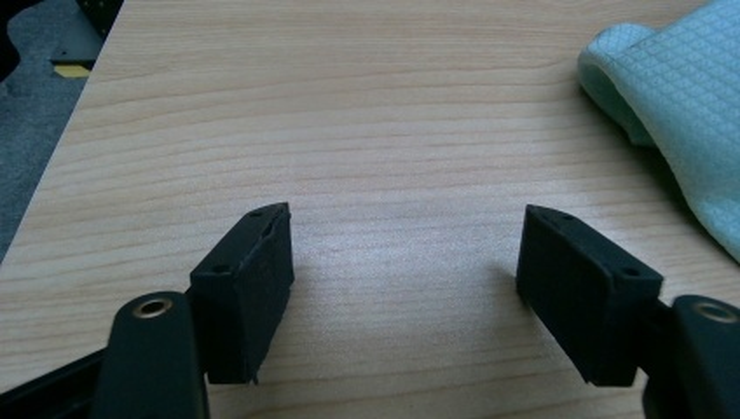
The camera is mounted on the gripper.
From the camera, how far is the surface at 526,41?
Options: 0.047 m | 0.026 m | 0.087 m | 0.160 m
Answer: 0.160 m
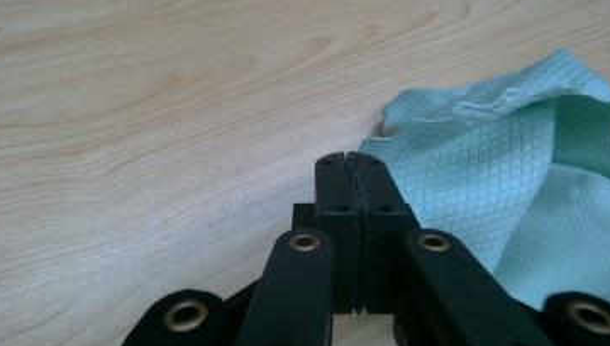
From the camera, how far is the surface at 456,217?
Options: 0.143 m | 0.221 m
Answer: 0.143 m
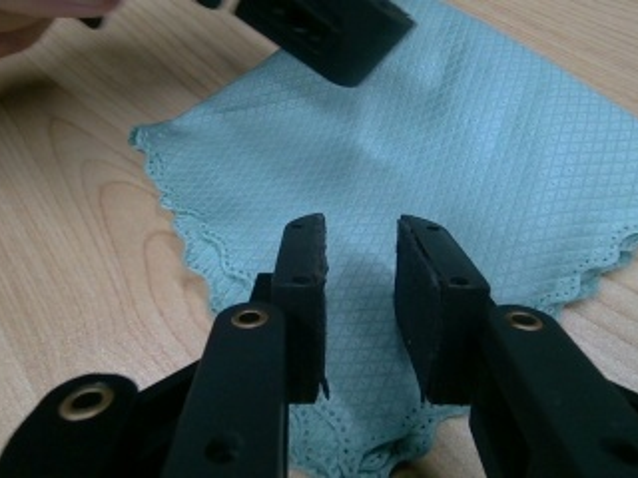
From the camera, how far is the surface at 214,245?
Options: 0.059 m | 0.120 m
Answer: 0.120 m
